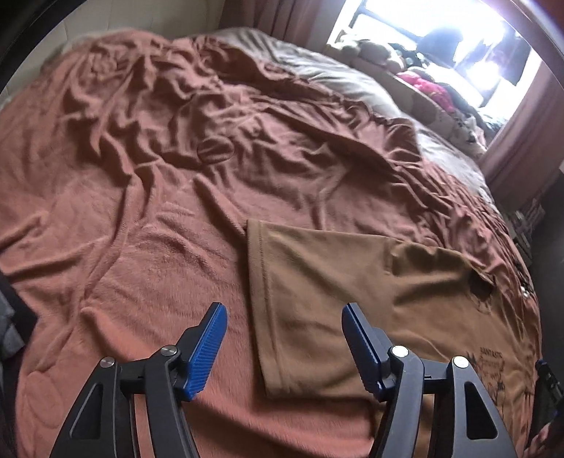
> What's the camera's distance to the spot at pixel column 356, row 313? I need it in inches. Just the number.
3.9
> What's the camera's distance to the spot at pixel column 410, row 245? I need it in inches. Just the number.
11.8
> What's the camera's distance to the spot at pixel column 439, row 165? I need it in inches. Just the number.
25.1
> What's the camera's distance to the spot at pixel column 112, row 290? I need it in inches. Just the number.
6.0
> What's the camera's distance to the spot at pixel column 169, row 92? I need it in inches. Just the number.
12.2
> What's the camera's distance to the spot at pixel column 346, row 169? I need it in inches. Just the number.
13.8
